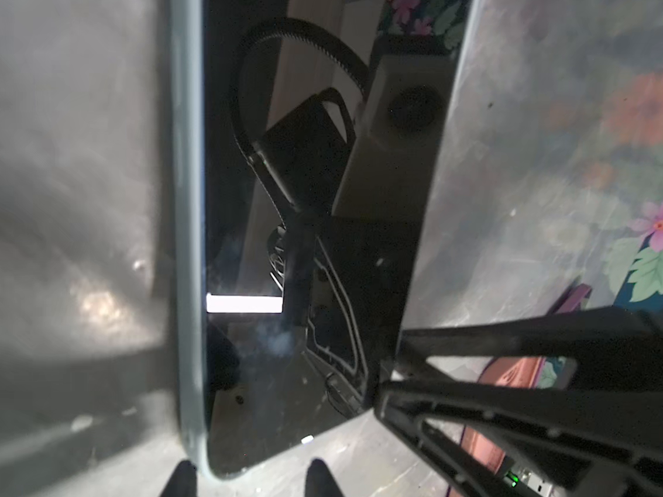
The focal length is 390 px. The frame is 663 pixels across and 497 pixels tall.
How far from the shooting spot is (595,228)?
37.6 cm

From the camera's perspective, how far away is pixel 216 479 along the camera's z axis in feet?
0.38

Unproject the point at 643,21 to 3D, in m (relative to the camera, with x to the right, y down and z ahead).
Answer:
(0.170, -0.119, 0.263)

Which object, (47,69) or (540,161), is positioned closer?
(47,69)

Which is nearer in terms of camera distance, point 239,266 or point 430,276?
point 239,266

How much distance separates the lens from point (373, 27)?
10.2cm

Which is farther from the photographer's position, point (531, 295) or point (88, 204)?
point (531, 295)

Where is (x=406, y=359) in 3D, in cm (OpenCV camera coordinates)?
(2.7, 4.0, 15.9)

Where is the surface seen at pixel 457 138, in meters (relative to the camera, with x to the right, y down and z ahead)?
(0.044, -0.037, 0.157)

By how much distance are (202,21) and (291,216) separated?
0.150 feet

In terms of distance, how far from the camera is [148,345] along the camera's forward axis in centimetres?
8.5

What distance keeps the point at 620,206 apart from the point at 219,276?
428mm

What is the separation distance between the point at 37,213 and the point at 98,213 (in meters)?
0.01

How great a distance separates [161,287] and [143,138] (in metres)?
0.03

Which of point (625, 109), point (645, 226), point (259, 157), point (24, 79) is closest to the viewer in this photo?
point (24, 79)

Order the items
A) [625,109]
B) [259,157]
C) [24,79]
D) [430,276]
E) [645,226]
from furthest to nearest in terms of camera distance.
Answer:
1. [645,226]
2. [625,109]
3. [430,276]
4. [259,157]
5. [24,79]

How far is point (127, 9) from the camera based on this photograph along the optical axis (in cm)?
6.1

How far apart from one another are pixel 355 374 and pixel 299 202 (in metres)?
0.07

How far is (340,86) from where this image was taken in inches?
3.94

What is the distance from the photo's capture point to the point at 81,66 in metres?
0.06

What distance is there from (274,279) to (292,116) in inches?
1.51

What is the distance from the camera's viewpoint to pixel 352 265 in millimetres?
123

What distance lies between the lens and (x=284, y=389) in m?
0.12
